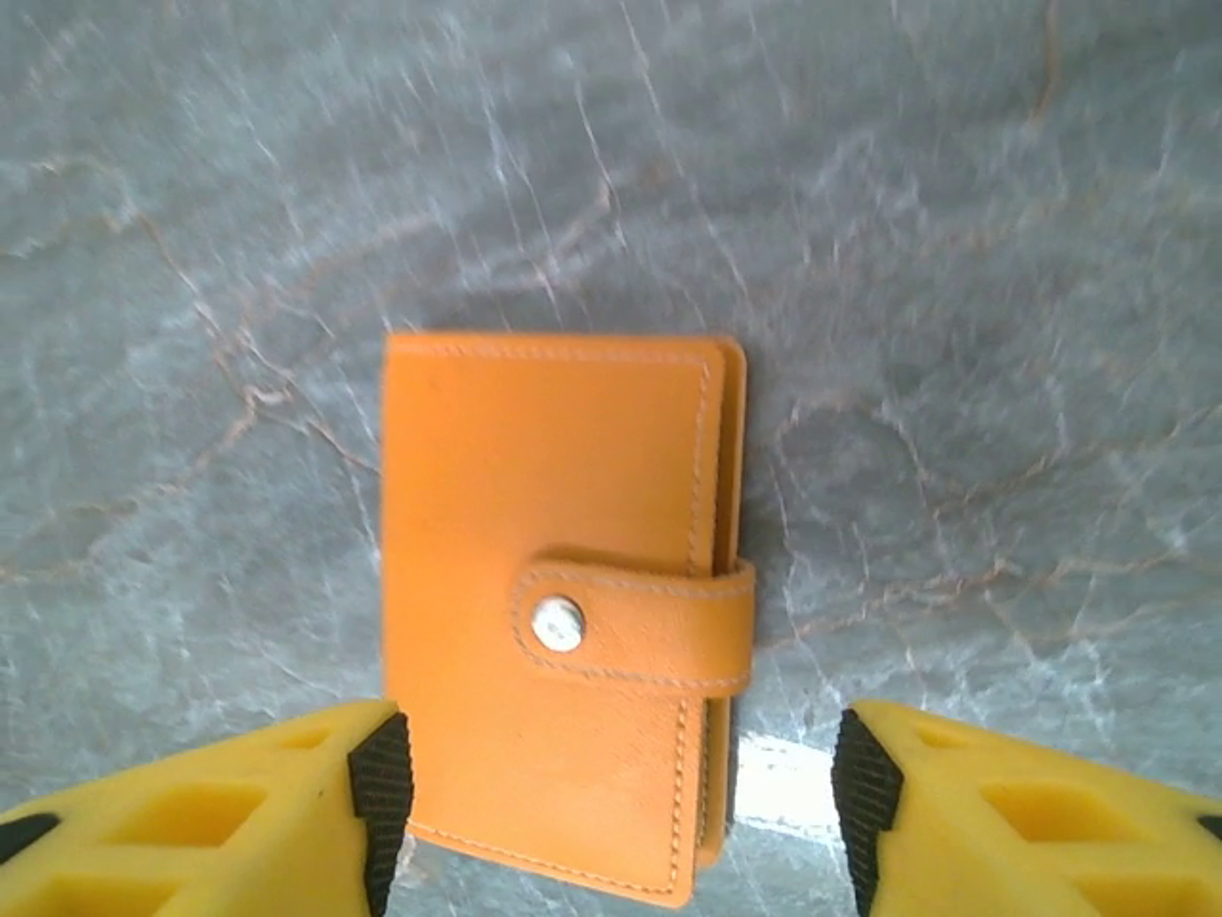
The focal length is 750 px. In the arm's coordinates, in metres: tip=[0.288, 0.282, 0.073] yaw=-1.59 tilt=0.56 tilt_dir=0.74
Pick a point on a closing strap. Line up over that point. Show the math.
Closing strap: pixel (663, 635)
Spot straight below the gripper: (708, 644)
Offset right in the picture ≈ -0.008 m
Offset up in the picture ≈ 0.001 m
Picture right, in the arm's axes = (cos(yaw), sin(yaw)) = (cos(-1.59), sin(-1.59)) = (-0.019, -1.000)
Picture up, in the arm's axes = (-sin(yaw), cos(yaw)) = (1.000, -0.019)
Move = offset right × picture right + offset up × picture up = -0.008 × (-0.019, -1.000) + 0.001 × (1.000, -0.019) = (0.001, 0.008) m
Target = tip + move = (0.288, 0.282) + (0.001, 0.008) = (0.289, 0.290) m
Distance to move = √(0.001² + 0.008²) = 0.008 m
Already lined up (within 0.02 m)? 0.008 < 0.02, so yes
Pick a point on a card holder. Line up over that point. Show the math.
Card holder: pixel (569, 616)
Spot straight below the gripper: (708, 644)
Offset right in the picture ≈ -0.025 m
Offset up in the picture ≈ 0.003 m
Picture right, in the arm's axes = (cos(yaw), sin(yaw)) = (cos(-1.59), sin(-1.59)) = (-0.019, -1.000)
Picture up, in the arm's axes = (-sin(yaw), cos(yaw)) = (1.000, -0.019)
Move = offset right × picture right + offset up × picture up = -0.025 × (-0.019, -1.000) + 0.003 × (1.000, -0.019) = (0.003, 0.025) m
Target = tip + move = (0.288, 0.282) + (0.003, 0.025) = (0.291, 0.307) m
Distance to move = √(0.003² + 0.025²) = 0.025 m
Already lined up (within 0.02 m)? 0.025 ≥ 0.02, so no
